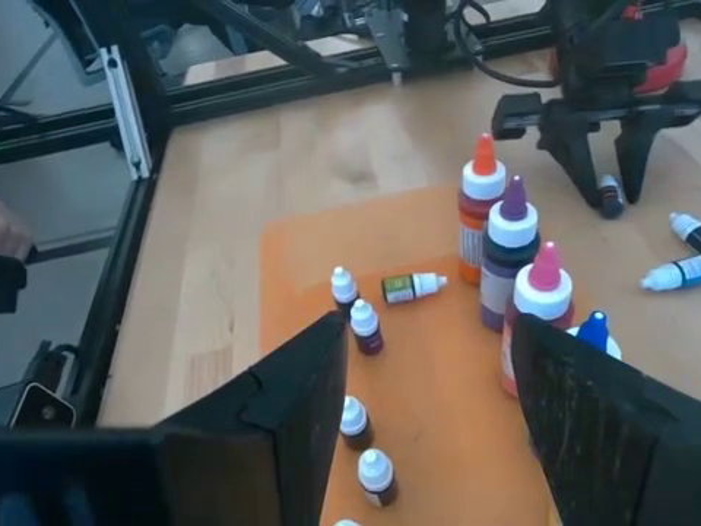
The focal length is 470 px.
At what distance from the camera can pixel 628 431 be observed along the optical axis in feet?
0.20

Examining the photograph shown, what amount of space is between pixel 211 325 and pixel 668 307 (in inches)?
13.30

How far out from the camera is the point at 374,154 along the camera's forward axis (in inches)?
19.94

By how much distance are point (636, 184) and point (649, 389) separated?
0.38 meters

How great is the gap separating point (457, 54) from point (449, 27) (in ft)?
0.12

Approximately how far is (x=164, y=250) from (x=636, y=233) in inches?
16.30

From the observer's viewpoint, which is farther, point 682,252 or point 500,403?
point 682,252

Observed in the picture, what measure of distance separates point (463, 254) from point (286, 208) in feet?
0.65

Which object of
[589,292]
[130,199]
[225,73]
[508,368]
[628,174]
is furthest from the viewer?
[225,73]

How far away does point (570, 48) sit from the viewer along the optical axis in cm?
38.7

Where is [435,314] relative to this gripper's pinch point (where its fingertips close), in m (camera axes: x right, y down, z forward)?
(0.044, 0.020, 0.238)

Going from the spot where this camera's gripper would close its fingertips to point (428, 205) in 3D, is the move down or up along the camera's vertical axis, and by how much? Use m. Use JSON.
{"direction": "up", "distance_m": 0.071}

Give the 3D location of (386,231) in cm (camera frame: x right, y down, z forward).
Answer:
(3.2, -2.8, 41.8)

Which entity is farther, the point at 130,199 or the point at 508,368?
the point at 130,199

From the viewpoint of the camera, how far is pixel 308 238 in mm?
431

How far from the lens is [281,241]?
1.426 ft

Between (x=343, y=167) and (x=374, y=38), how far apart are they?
25.5 centimetres

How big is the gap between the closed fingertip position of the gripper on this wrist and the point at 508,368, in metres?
0.19

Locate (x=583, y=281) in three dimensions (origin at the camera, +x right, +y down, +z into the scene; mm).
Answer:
(174, 14, 341)

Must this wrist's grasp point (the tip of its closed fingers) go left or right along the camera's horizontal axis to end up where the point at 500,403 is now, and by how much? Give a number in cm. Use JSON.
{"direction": "right", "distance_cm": 7.4}

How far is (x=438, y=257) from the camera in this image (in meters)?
0.38

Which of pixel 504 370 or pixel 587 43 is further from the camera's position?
pixel 587 43

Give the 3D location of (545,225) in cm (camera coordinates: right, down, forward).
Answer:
(16.4, -3.1, 38.7)

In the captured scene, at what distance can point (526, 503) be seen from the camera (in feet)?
0.81

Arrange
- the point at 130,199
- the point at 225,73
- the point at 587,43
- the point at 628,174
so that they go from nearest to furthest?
the point at 587,43 → the point at 628,174 → the point at 130,199 → the point at 225,73

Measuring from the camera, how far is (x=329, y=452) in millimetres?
87

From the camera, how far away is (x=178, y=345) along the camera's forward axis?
374 millimetres
